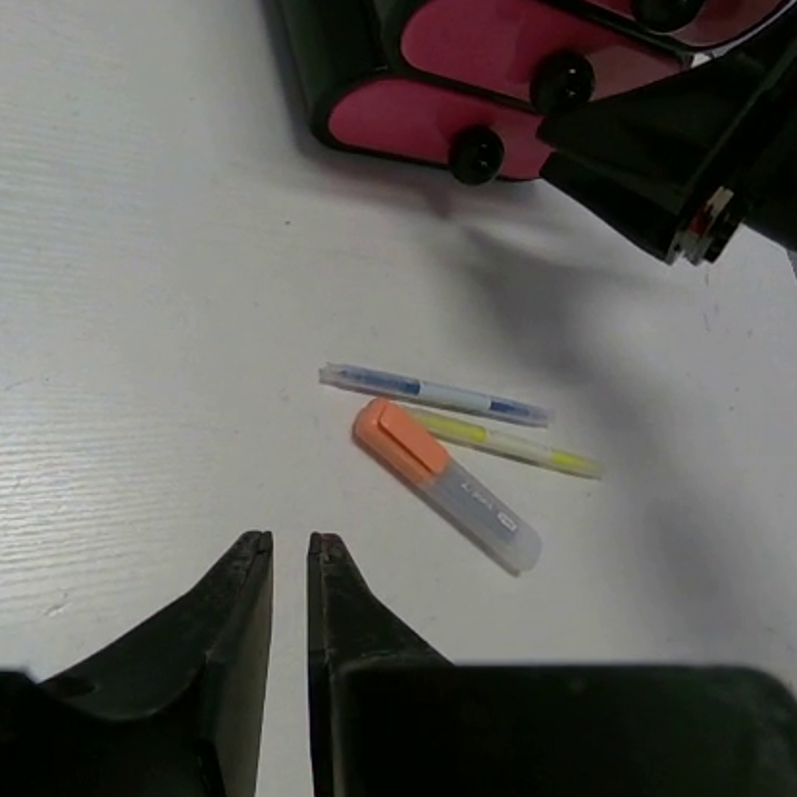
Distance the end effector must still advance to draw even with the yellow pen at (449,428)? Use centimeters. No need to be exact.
17
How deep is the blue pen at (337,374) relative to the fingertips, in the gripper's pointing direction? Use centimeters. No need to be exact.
18
